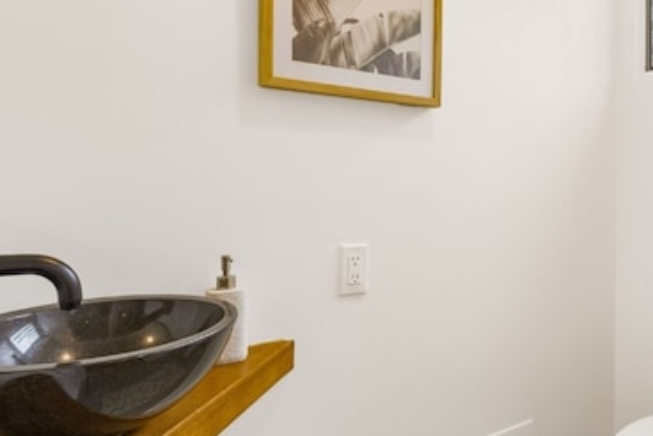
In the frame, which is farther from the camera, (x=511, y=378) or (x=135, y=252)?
(x=511, y=378)

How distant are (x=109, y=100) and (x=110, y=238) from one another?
0.89 ft

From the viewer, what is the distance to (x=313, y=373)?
1267 mm

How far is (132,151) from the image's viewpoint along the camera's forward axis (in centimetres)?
109

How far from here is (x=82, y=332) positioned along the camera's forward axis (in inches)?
36.3

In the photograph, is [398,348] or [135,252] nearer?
[135,252]

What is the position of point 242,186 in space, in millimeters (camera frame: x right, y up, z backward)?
(-177, 71, -1178)

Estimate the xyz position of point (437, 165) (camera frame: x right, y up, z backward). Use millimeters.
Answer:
(320, 149, -1392)

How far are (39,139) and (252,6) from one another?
1.65ft

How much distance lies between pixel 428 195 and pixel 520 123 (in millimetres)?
442

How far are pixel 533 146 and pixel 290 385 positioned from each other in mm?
1036

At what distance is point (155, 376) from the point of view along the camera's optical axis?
661mm

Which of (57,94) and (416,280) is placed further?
(416,280)

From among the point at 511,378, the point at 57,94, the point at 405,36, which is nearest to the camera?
the point at 57,94

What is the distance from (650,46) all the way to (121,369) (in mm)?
1951

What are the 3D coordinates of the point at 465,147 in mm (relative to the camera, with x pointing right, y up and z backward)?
(416, 208, -1433)

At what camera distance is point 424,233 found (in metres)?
1.38

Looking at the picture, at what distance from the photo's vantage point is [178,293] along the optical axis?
113 centimetres

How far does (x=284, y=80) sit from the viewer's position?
3.83 ft

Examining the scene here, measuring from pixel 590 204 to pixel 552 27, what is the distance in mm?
646

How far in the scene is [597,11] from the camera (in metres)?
1.69

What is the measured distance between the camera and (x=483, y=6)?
4.73ft

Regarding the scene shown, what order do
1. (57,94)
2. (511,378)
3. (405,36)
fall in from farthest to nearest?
1. (511,378)
2. (405,36)
3. (57,94)
